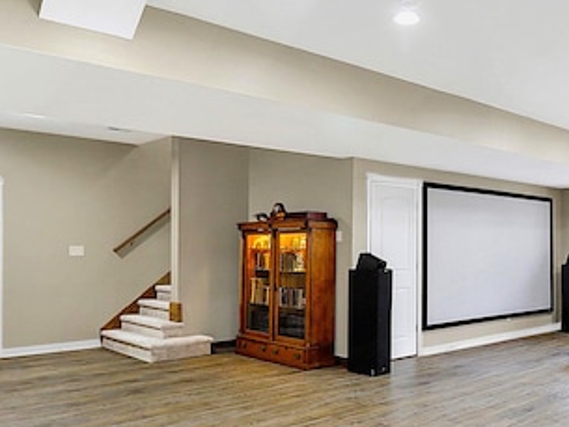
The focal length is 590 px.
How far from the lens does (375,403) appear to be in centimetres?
495

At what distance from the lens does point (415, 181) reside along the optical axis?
713cm

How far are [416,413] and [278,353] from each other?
8.60 ft

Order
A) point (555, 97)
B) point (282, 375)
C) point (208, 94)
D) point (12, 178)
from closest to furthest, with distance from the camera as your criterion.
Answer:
1. point (208, 94)
2. point (555, 97)
3. point (282, 375)
4. point (12, 178)

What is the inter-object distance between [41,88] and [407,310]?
4.61 meters

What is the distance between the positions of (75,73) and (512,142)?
3.90 meters

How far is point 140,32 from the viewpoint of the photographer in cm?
361

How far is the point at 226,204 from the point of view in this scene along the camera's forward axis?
8160 millimetres

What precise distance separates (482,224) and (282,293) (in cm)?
294

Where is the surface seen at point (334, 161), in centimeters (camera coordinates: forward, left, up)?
(681, -60, 59)

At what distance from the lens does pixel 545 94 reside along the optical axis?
15.9 ft

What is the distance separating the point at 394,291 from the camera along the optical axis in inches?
269

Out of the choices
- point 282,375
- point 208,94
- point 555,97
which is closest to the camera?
point 208,94

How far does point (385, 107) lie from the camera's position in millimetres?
4585

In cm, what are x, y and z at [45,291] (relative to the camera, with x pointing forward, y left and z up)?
(802, 287, -99)

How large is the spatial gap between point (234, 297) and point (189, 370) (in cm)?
168

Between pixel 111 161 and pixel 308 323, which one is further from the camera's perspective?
pixel 111 161

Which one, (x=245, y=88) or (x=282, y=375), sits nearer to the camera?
(x=245, y=88)

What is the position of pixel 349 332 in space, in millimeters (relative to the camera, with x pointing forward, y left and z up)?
(6385, -724, -1305)

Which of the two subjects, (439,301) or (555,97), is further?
(439,301)

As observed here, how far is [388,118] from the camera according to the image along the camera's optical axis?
15.1 ft

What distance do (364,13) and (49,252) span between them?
592 centimetres

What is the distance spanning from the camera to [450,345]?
7389 mm
